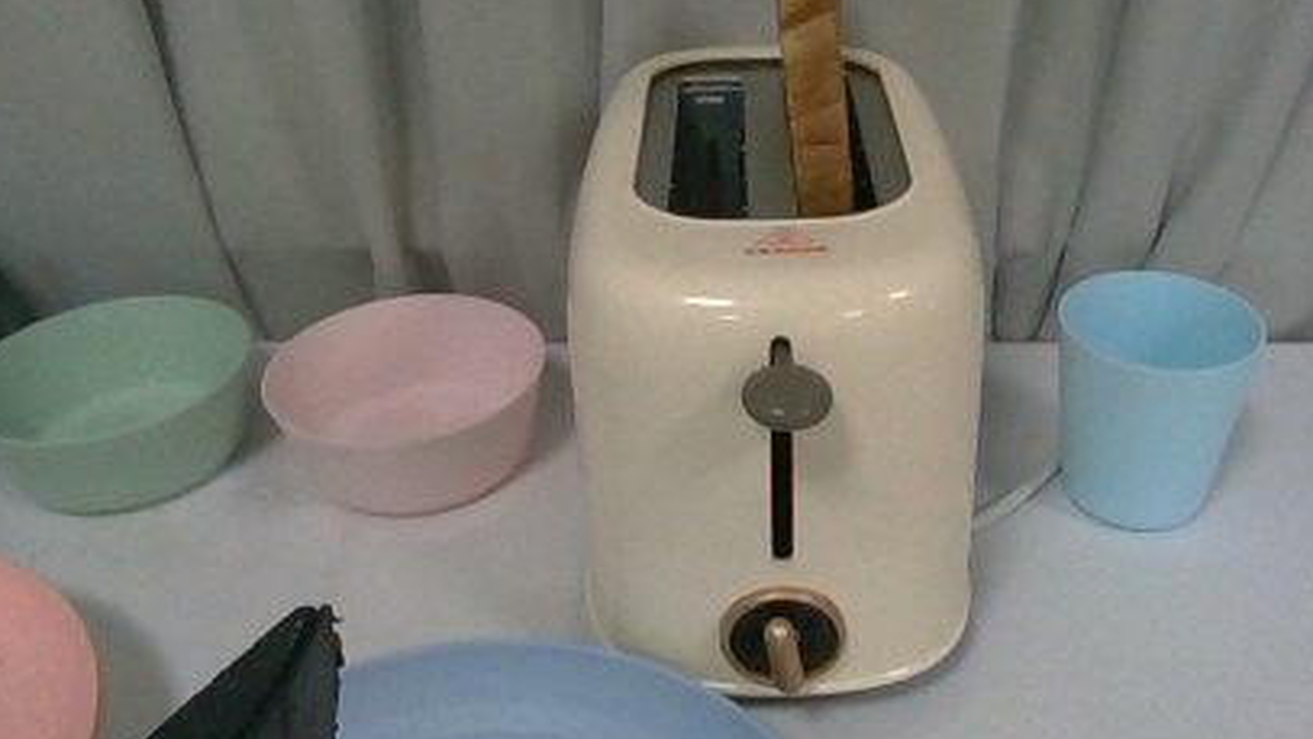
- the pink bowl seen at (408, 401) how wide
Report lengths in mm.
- Around 113 millimeters
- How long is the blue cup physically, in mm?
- Around 103 millimeters
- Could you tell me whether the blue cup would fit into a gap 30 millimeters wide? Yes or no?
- No
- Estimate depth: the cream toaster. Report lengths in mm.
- Around 351 millimeters
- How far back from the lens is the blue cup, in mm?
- Around 465 millimeters
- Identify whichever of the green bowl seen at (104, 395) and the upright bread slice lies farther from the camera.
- The green bowl
